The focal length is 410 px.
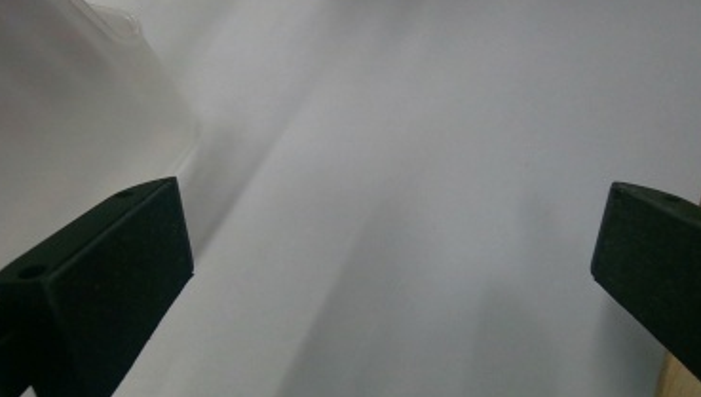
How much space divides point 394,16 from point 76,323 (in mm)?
182

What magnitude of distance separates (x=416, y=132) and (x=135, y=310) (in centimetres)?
11.7

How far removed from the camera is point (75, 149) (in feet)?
0.461

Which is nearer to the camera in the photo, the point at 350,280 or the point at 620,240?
the point at 620,240

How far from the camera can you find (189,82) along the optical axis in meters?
0.213

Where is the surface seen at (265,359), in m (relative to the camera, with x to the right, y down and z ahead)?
(-0.027, 0.051, 0.131)

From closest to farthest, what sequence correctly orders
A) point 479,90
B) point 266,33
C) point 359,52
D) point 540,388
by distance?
point 540,388, point 479,90, point 359,52, point 266,33

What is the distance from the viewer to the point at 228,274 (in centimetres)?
15.0

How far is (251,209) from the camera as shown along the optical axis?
162 mm

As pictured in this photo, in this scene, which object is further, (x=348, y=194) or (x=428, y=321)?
(x=348, y=194)

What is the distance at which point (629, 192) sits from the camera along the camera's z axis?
7.9cm

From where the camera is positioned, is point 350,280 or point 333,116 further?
point 333,116

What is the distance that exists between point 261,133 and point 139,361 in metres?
0.099

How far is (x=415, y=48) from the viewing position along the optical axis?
0.181 meters

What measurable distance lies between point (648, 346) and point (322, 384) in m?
0.090

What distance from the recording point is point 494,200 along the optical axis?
0.136 meters

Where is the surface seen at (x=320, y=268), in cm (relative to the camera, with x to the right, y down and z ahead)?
(-1.0, 2.4, 14.1)

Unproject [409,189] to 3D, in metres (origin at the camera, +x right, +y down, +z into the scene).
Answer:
(0.021, -0.003, 0.147)

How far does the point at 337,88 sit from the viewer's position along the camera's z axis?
0.597ft

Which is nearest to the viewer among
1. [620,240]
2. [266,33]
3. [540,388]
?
[620,240]

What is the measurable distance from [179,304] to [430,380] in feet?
0.303

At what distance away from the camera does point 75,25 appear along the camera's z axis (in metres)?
0.129
